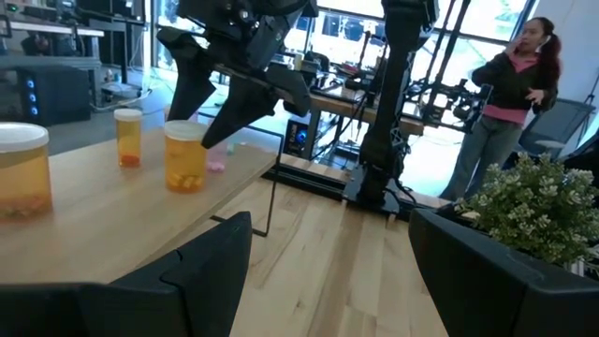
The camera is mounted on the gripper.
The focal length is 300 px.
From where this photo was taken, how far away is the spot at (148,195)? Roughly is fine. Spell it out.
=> Thirty centimetres.
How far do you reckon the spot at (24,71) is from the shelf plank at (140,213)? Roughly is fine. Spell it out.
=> Three hundred thirty-eight centimetres.
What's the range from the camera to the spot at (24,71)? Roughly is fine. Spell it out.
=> Two hundred sixty centimetres.
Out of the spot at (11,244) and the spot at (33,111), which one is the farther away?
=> The spot at (33,111).
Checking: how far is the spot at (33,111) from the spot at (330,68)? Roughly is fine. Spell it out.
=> Two hundred ninety-eight centimetres.
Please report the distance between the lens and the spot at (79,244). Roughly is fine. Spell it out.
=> Twenty-two centimetres.
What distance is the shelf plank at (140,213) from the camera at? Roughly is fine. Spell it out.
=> Twenty-seven centimetres.
